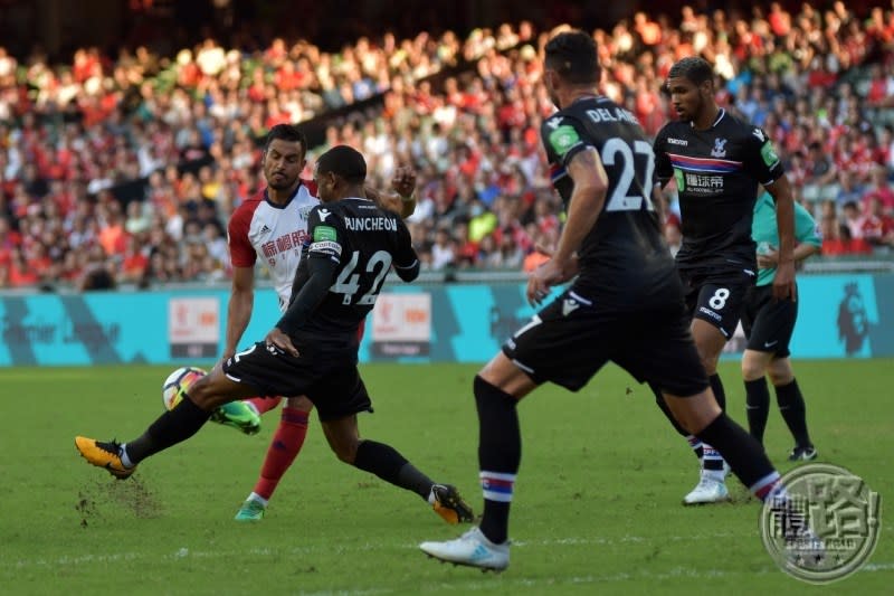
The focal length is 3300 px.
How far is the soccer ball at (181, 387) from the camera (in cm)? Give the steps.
Edge pixels: (204, 369), (166, 409)
True size: about 31.3 cm
Apparent size = sqrt((204 - 166)^2 + (409 - 369)^2) = 55 px
Distance = focal length * true size / apparent size = 3300 * 31.3 / 55 = 1878.0 cm
